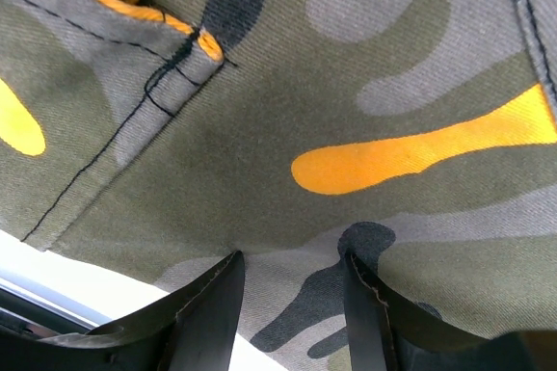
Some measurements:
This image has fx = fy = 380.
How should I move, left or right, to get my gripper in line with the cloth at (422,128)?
Going by the photo, right.
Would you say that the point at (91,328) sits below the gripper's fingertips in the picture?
Yes.
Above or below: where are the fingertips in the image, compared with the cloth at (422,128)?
The fingertips appear below the cloth at (422,128) in the image.
